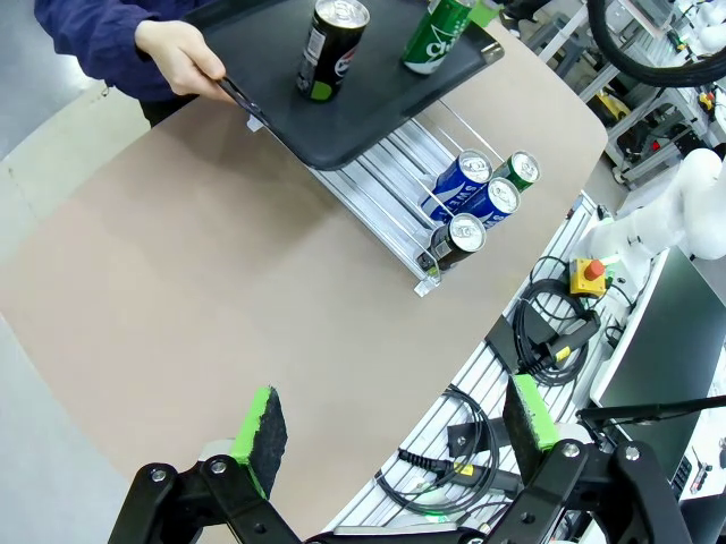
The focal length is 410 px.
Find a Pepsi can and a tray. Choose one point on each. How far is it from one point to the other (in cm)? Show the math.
Pepsi can: pixel (467, 175), depth ~ 50.8 cm
Tray: pixel (258, 36), depth ~ 47.3 cm
Gap across the image ~ 33.4 cm
Depth gap = 50.8 - 47.3 = 3.5 cm
Total distance = sqrt(gap across the image**2 + depth gap**2) = sqrt(33.4**2 + 3.5**2) = 33.6 cm
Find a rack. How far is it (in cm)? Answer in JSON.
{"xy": [383, 186], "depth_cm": 62.5}
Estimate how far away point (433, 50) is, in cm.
46.7
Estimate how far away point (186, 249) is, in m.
0.53
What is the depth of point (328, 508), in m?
0.48
